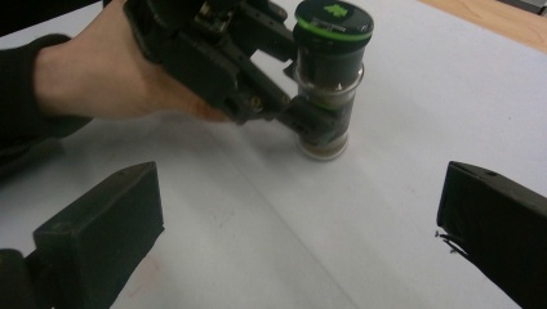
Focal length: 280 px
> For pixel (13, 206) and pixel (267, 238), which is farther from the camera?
pixel (13, 206)
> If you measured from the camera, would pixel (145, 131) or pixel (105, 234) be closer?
pixel (105, 234)
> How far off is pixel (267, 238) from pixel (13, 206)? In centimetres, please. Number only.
20.7
